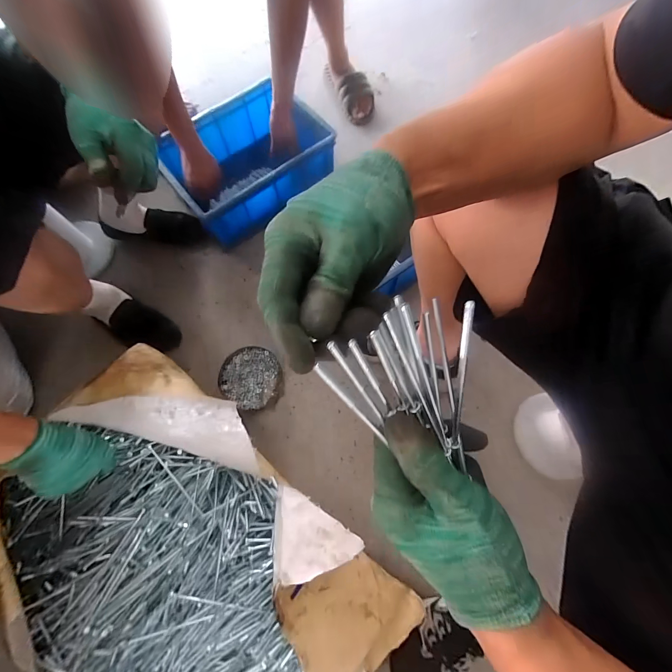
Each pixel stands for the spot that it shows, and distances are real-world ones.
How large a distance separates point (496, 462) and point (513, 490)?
59mm

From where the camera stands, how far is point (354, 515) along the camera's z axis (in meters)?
0.645

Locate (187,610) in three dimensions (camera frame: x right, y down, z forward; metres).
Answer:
(-0.234, 0.432, 0.511)

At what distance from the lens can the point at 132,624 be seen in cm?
48.9

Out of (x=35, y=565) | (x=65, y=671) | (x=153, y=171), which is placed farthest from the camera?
(x=35, y=565)

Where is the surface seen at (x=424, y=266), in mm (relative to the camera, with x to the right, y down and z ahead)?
(117, -93, 432)

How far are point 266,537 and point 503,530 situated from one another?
493 millimetres

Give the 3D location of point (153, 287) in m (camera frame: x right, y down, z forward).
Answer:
(-0.477, -0.127, 0.847)

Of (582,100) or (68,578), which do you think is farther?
(68,578)

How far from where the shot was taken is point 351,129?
150.4cm

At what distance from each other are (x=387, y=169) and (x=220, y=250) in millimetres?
780

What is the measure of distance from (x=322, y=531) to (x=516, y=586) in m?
0.403

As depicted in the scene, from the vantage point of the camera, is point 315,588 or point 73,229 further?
point 73,229

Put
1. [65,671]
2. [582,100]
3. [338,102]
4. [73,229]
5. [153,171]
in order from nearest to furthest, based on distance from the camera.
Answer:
1. [582,100]
2. [153,171]
3. [65,671]
4. [73,229]
5. [338,102]

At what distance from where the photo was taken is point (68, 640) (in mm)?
492

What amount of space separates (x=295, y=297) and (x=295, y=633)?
56.2 centimetres

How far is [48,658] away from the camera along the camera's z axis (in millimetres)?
488

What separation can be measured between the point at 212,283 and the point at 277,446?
0.451 m

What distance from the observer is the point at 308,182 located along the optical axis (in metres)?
0.872

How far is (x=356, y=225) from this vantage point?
0.186m

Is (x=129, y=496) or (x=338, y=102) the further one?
(x=338, y=102)

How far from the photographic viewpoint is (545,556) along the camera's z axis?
633 mm

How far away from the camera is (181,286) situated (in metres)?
0.843
